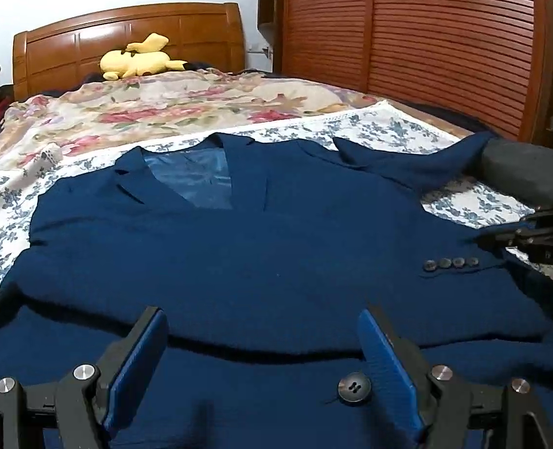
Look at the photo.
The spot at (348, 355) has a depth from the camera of 0.167 m.
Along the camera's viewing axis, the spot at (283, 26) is 1.459 m out.
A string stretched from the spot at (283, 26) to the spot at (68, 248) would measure 1.711 m.
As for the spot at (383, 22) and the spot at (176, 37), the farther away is the spot at (176, 37).
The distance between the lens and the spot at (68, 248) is 0.217 m.
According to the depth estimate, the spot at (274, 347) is 0.164 m from the camera.
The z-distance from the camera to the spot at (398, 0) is 0.807 m.
